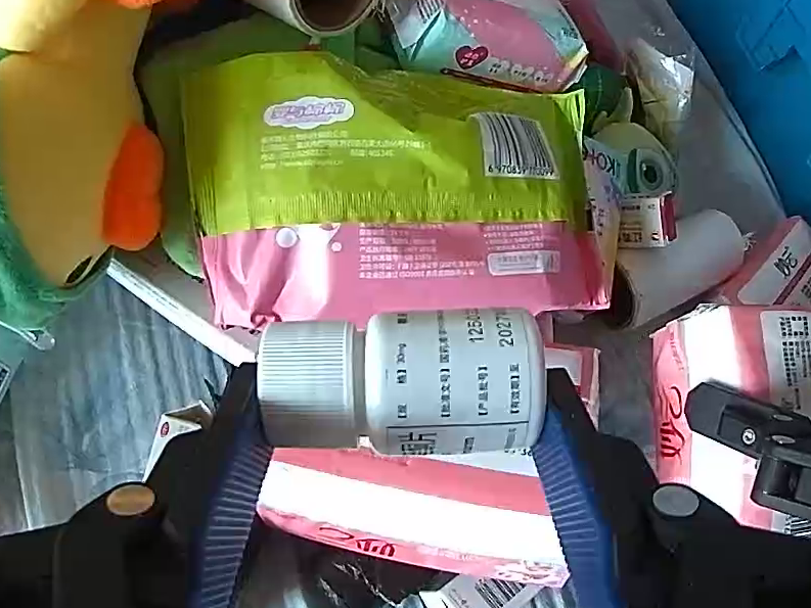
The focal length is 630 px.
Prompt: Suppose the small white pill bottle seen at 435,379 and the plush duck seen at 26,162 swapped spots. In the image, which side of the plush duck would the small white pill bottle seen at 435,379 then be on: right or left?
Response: left

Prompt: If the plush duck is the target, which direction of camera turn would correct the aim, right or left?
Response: left

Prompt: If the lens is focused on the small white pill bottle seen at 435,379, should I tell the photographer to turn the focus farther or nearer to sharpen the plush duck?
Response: farther

